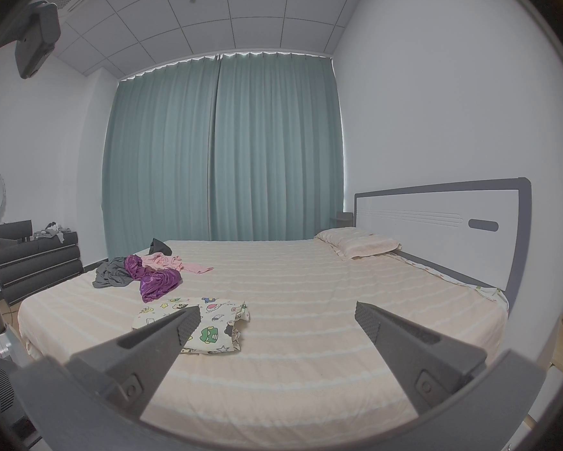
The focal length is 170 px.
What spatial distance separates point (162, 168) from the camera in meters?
1.688

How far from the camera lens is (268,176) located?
1.831m

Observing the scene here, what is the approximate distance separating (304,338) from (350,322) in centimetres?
15.0

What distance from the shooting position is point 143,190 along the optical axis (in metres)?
1.691

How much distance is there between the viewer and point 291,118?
5.799 feet

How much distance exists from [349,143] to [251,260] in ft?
5.405

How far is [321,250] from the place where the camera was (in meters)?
1.202

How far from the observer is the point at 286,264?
3.055ft

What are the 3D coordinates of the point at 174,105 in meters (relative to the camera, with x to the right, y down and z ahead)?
(-1.350, -1.535, 1.583)

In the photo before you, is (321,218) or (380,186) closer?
(380,186)

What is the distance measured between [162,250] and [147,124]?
1.960 metres

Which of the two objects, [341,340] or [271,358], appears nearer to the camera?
[271,358]

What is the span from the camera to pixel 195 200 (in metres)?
1.767

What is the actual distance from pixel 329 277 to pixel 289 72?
2410mm

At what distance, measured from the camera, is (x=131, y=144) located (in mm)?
1584

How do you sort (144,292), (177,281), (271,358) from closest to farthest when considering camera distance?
1. (271,358)
2. (144,292)
3. (177,281)

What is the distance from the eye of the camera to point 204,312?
41.2 cm

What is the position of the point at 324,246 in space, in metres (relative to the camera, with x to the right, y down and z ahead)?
(0.350, 0.168, 1.341)

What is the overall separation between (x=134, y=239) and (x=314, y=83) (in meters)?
3.140

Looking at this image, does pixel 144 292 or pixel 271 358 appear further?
pixel 144 292

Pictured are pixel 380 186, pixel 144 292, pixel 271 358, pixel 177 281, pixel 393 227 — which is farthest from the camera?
pixel 380 186

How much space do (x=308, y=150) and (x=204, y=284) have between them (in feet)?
5.752

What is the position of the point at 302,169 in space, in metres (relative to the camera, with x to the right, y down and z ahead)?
(0.239, -0.644, 1.858)
